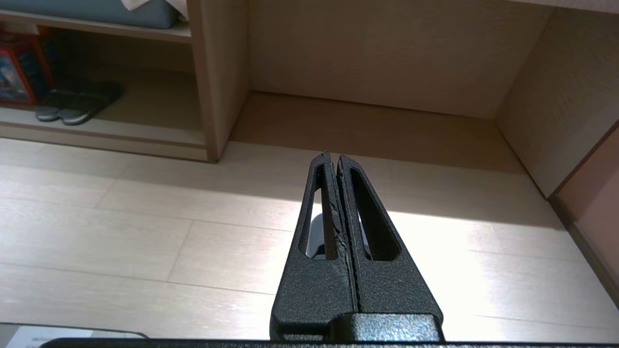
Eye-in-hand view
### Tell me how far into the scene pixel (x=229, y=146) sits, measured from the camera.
The depth is 116 cm.

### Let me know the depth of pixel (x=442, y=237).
Pixel (x=442, y=237) sits about 94 cm away.

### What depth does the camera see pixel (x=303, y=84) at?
The depth is 143 cm.

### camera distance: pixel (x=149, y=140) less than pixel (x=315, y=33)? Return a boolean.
True

